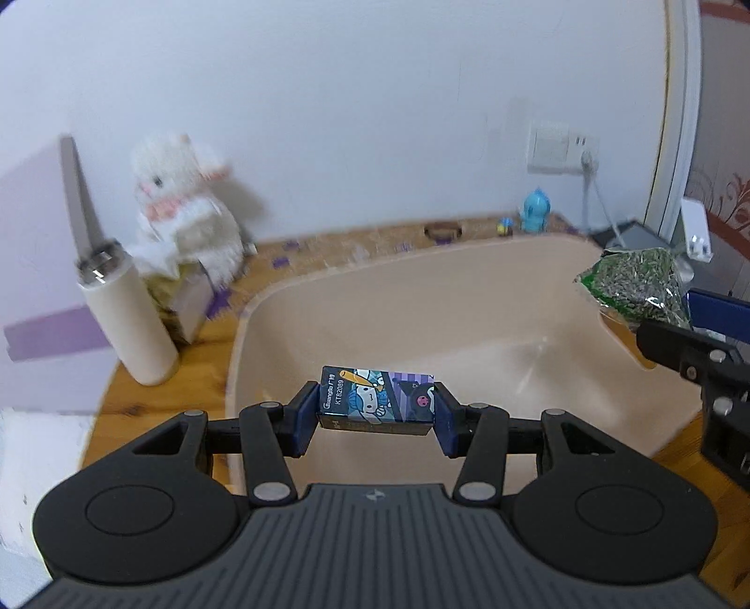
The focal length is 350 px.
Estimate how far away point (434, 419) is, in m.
0.128
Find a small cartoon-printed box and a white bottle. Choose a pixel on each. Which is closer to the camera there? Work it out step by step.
Small cartoon-printed box: pixel (357, 398), depth ≈ 13.5 cm
White bottle: pixel (116, 294), depth ≈ 25.3 cm
Comparison: 13.5 < 25.3
Answer: small cartoon-printed box
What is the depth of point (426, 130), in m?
0.490
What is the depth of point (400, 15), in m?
0.371
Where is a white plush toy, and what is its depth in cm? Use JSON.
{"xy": [183, 223], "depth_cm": 37.7}
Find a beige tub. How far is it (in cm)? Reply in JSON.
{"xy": [493, 318], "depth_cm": 31.1}
